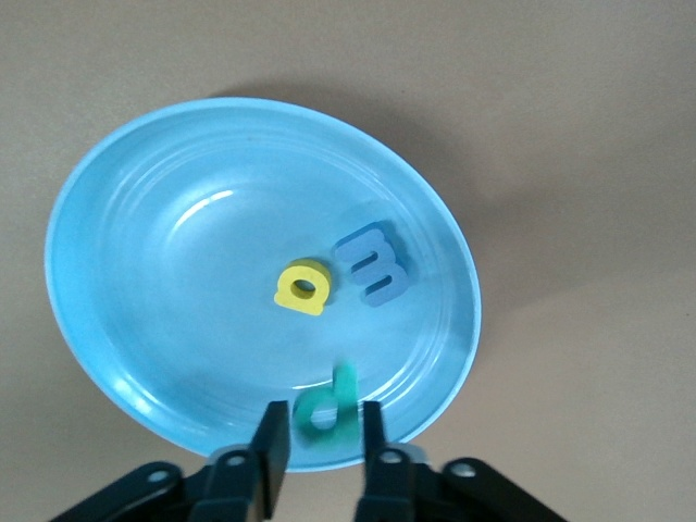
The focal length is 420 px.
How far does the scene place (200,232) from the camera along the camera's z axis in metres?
0.20

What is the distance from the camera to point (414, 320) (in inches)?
8.07

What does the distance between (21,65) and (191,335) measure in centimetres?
13.9

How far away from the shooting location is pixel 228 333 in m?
0.22

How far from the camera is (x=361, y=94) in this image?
169mm

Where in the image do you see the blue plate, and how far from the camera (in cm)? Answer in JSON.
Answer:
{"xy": [163, 272], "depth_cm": 20.6}

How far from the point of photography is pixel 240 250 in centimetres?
19.9

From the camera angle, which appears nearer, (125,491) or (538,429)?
(125,491)

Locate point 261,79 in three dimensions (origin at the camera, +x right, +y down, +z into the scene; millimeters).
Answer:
(-36, -75, 169)

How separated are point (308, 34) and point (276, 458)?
6.08 inches

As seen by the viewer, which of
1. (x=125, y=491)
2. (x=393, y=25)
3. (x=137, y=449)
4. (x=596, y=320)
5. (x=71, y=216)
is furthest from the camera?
(x=137, y=449)

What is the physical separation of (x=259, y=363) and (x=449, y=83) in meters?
0.17

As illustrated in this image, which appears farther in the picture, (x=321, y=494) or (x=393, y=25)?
(x=321, y=494)

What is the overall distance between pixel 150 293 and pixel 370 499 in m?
0.16

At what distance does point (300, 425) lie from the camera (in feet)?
0.52

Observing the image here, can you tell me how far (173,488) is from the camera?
0.349 feet

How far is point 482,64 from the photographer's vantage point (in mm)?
161

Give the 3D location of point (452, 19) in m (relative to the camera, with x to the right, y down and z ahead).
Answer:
(0.038, -0.092, 0.155)
